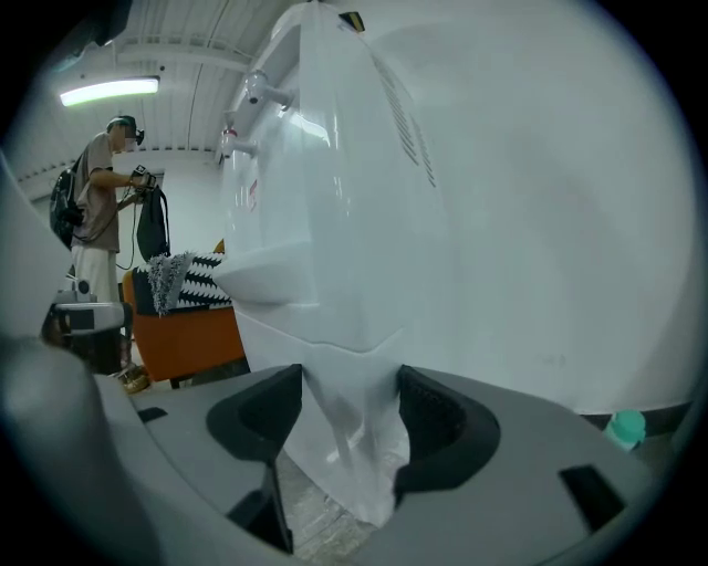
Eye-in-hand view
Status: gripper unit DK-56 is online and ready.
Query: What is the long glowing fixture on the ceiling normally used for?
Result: It is used to light up the room.
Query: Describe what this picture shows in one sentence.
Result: A gripper's two jaws are around the lower part of a glossy white object, while a person wearing a backpack stands in the background near an orange piece of furniture with a patterned cloth on it.
Query: Give me the range from the camera to point (480, 150). Answer in m.
Result: 0.211m.
Query: Can you tell if point (200, 223) is closer to the camera than point (352, 300)? Yes or no?
Result: No.
Query: What's the distance to the point at (333, 222) from the camera position, in m?
Result: 0.071m.
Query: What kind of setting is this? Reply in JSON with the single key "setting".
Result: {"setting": "indoor room"}
Query: What is the depth value of point (270, 171), in m?
Result: 0.136m.
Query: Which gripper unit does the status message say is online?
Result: Unit DK-56
